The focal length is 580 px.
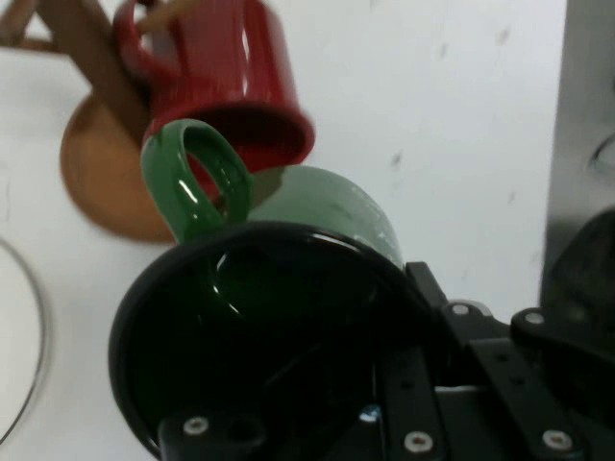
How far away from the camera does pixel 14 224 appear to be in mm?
401

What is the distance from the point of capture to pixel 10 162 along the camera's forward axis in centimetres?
41.8

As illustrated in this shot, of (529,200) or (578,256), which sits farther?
(578,256)

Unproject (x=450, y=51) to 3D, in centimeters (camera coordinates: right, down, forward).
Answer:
(10.3, -13.0, 42.4)

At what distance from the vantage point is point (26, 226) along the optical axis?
400 millimetres

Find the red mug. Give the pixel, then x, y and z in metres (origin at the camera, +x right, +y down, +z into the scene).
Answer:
(227, 81), at (-0.039, -0.072, 0.280)

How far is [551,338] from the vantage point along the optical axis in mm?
137

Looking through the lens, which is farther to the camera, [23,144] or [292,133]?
[23,144]

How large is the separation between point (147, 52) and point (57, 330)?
194 mm

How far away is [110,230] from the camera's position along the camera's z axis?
0.389 m

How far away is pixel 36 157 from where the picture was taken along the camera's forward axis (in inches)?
16.43

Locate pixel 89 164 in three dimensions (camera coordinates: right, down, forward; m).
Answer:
(-0.149, -0.045, 0.400)

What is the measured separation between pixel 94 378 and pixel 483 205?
272mm

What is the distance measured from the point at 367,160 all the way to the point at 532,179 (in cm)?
10.9

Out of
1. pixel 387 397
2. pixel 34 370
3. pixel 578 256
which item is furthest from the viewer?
pixel 578 256

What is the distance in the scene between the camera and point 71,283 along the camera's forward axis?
1.265 ft

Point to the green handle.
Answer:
[198, 178]

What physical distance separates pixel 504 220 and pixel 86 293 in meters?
0.277

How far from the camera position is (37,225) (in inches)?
15.76

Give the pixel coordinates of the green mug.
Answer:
(270, 326)
